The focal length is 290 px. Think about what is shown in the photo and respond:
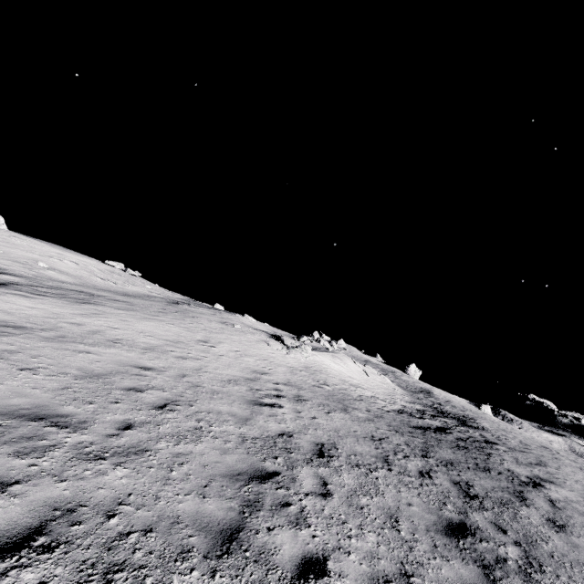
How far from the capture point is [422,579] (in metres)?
4.18

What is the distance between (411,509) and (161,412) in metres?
5.82

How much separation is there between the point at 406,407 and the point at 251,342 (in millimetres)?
10870

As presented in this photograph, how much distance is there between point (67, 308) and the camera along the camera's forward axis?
12.6 metres

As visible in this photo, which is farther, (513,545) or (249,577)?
(513,545)

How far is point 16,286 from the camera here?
13.8m

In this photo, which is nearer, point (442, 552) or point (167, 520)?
point (167, 520)

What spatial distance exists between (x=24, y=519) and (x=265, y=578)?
277 cm

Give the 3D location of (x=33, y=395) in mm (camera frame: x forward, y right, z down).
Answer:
(5777, -5118, 2049)

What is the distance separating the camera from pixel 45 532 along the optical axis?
313 centimetres

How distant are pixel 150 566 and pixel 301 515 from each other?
97.5 inches

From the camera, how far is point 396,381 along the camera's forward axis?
34562 mm

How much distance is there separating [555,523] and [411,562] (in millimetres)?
6028

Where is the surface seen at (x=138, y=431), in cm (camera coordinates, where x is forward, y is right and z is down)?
(573, -302, 273)

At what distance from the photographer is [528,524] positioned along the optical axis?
7.03m

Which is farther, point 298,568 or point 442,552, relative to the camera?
point 442,552

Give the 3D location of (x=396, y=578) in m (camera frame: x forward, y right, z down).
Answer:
(4.06, 1.45, 3.98)

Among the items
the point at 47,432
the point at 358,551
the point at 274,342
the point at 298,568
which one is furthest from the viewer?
the point at 274,342

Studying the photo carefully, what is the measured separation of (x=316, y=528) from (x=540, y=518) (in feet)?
23.1

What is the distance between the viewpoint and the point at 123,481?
4273mm

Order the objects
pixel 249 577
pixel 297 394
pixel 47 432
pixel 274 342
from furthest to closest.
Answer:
pixel 274 342 > pixel 297 394 > pixel 47 432 > pixel 249 577

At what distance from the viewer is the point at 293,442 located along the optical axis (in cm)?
757

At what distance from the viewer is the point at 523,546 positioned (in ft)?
19.6
